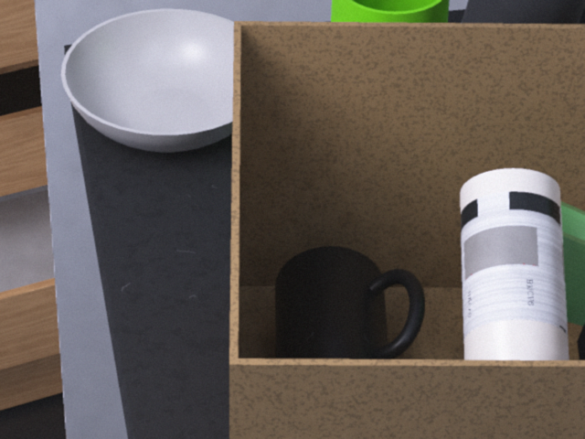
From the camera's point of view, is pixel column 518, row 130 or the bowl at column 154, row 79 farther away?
the bowl at column 154, row 79

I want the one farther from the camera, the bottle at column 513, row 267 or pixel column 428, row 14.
pixel column 428, row 14

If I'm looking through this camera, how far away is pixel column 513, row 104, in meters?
1.30 meters

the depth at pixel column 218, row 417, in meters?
1.31 meters

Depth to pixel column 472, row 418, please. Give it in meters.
1.06 meters

